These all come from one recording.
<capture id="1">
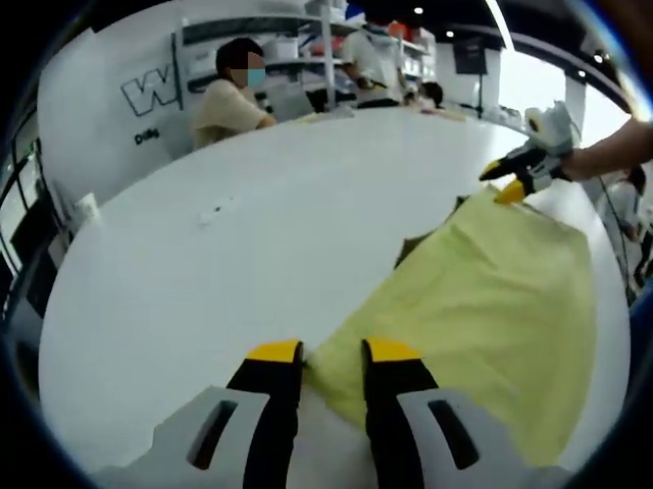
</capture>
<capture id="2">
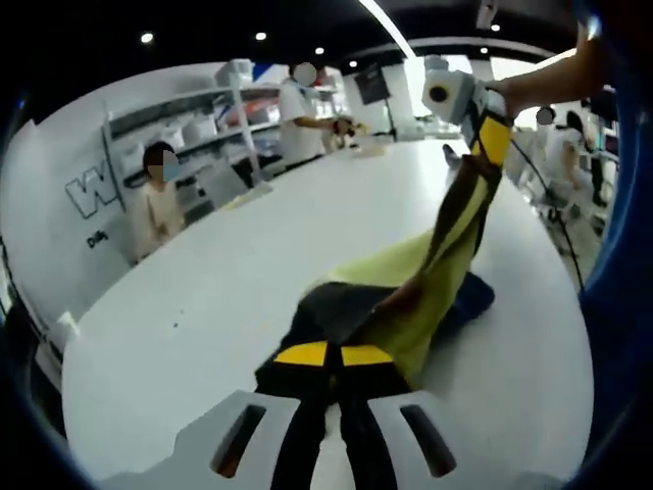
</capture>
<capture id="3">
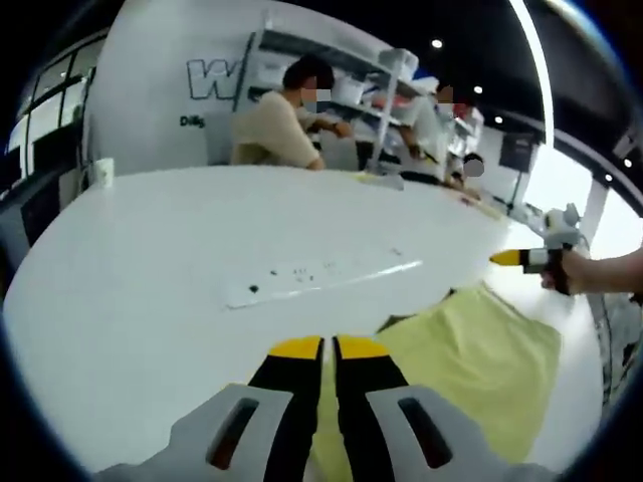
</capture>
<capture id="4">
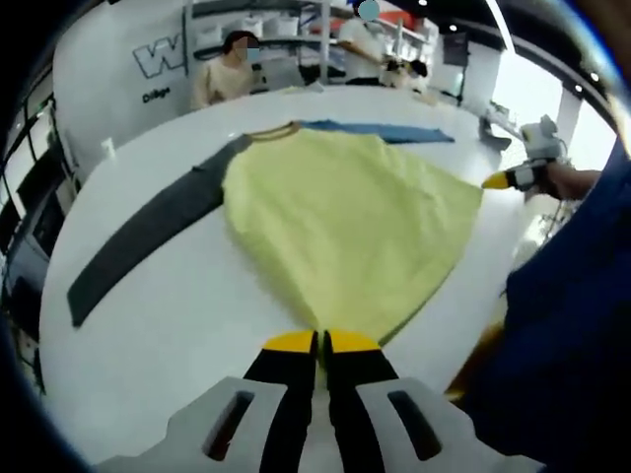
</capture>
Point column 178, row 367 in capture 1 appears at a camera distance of 4.4 inches.
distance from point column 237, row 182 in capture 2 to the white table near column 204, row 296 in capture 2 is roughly 66.3 inches
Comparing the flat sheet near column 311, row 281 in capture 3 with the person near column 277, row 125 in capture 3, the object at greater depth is the person.
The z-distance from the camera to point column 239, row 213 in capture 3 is 14.1 inches.
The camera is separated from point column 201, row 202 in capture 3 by 14.6 inches.
